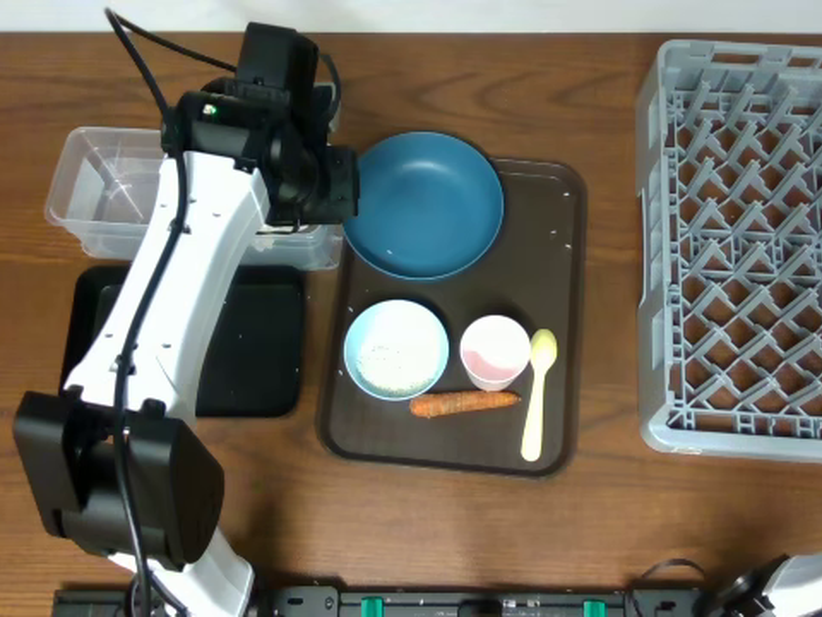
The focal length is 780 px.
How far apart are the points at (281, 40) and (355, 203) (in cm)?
16.0
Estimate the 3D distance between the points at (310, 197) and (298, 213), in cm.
3.5
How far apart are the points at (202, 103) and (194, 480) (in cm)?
25.3
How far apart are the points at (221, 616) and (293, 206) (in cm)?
34.7
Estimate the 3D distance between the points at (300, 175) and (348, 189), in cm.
7.2
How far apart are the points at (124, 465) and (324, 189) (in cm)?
30.5
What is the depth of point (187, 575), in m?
0.548
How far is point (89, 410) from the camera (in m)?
0.444
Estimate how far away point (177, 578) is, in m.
0.544
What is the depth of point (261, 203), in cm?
53.3
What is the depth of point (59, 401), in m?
0.432
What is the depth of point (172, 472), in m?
0.425
